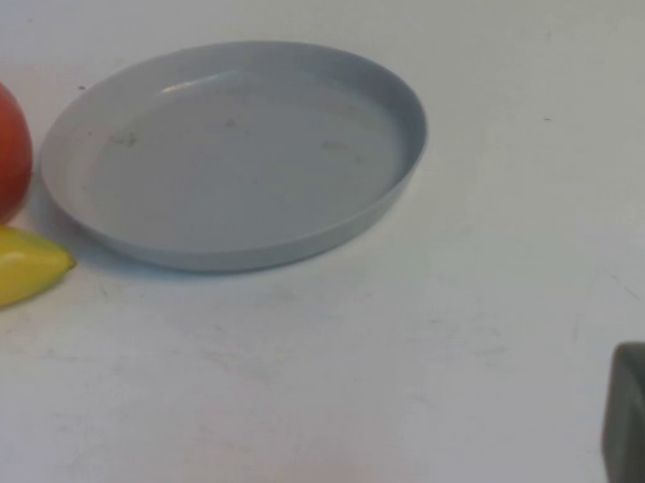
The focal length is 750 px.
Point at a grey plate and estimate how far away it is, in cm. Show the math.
Position in the image: (236, 150)
Edges: (42, 179), (425, 136)
Apparent size = sqrt((425 - 42)^2 + (179 - 136)^2) = 385 px
True size: about 18.1 cm
Depth = focal length * true size / apparent size = 750 * 18.1 / 385 = 35.3 cm
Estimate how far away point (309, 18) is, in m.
0.498
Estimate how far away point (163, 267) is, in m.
0.322
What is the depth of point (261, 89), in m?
0.426
